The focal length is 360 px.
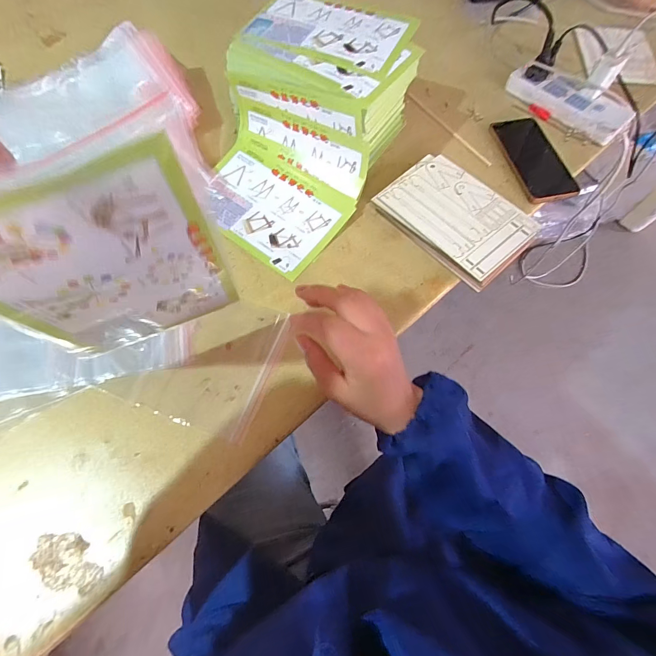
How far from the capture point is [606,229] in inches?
52.74

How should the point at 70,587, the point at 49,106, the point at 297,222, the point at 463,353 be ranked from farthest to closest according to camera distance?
the point at 463,353 → the point at 49,106 → the point at 297,222 → the point at 70,587

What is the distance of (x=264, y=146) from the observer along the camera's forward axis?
0.527 meters

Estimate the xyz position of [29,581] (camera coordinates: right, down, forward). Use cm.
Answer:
(-26.6, 22.6, 32.1)

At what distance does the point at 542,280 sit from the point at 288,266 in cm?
110.2

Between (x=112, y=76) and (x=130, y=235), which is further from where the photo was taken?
(x=112, y=76)

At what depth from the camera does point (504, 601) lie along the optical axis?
25.8 cm

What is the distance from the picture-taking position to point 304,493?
22.37 inches

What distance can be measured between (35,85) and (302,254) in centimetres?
53.1

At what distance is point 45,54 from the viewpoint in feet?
2.060

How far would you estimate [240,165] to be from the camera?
52.2 centimetres

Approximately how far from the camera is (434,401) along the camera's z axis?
324mm

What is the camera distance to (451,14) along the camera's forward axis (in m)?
0.701

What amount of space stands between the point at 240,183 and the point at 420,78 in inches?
15.23

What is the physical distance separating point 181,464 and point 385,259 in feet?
1.109

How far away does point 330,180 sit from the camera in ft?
1.673

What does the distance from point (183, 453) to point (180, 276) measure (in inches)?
7.61

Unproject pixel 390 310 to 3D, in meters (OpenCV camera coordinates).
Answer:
(0.077, -0.021, 0.444)

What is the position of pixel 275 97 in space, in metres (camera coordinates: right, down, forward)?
(-0.068, -0.300, 0.468)

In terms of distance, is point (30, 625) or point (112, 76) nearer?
point (30, 625)

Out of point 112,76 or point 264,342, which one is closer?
point 264,342

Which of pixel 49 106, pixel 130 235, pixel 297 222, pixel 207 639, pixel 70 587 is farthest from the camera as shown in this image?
pixel 49 106

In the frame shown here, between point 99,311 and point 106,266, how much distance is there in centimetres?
5.8
